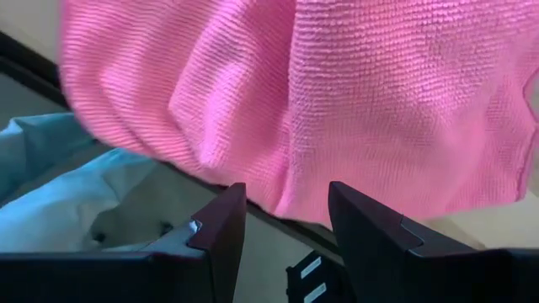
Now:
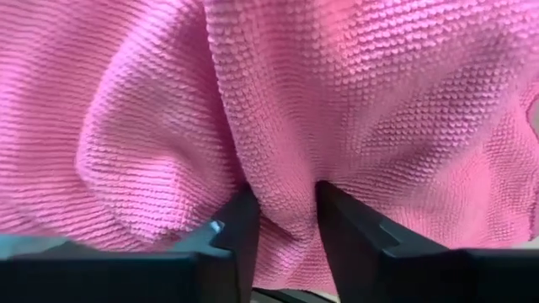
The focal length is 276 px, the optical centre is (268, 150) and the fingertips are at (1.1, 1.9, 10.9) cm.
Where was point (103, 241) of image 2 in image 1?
[181, 159]
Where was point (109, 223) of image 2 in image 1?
[186, 148]
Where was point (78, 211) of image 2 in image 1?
[168, 137]
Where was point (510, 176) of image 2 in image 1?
[503, 141]
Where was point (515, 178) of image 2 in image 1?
[507, 142]
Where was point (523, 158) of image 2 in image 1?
[514, 125]
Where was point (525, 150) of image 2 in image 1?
[516, 118]
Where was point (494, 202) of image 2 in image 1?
[487, 164]
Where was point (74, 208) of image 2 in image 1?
[166, 135]
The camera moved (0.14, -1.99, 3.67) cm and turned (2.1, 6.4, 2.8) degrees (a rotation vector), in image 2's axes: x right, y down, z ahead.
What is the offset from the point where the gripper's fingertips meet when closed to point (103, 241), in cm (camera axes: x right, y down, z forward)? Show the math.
In image 1: (181, 159)
Lens distortion: small
With the camera's turn undone = (181, 159) rotated by (-2.1, -6.4, -2.8) degrees = (146, 175)
Parallax in y = 175 - 241 = -66 px
Pixels from centre = 175 - 150 = 25 px
Depth = (focal length * move down - pixels from centre * move ahead) / parallax = (276 * (-1.99) - 25 * 3.67) / (-66) = (-549.24 - 91.75) / (-66) = -640.99 / (-66) = 9.7 cm
Right of the camera = (x - centre x) * depth / focal length = (103 - 268) * 9.7 / 276 = -5.8 cm
Down from the camera = (y - centre y) * depth / focal length = (241 - 150) * 9.7 / 276 = 3.2 cm
Offset = (right, down, depth) - fingertips = (-5.8, 3.2, 9.7) - (1.1, 1.9, 10.9) = (-6.9, 1.3, -1.2) cm
Between the fingers? no
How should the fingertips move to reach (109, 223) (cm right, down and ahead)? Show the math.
In image 1: (186, 148)
Lens distortion: small
With the camera's turn undone = (186, 148) rotated by (-2.1, -6.4, -2.8) degrees = (151, 163)
Parallax in y = 163 - 223 = -60 px
Pixels from centre = 163 - 150 = 13 px
Depth = (focal length * move down - pixels from centre * move ahead) / parallax = (276 * (-1.99) - 13 * 3.67) / (-60) = (-549.24 - 47.71) / (-60) = -596.95 / (-60) = 9.9 cm
Right of the camera = (x - centre x) * depth / focal length = (109 - 268) * 9.9 / 276 = -5.7 cm
Down from the camera = (y - centre y) * depth / focal length = (223 - 150) * 9.9 / 276 = 2.6 cm
Offset = (right, down, depth) - fingertips = (-5.7, 2.6, 9.9) - (1.1, 1.9, 10.9) = (-6.8, 0.7, -1.0) cm
Between the fingers? no
